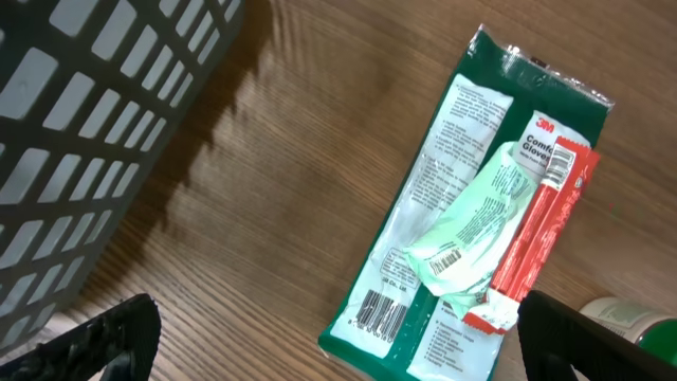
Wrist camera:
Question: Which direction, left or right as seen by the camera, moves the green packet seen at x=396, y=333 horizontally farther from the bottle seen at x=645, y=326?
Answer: Left

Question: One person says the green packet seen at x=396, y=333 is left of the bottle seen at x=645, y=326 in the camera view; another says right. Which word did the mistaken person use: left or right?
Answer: Right

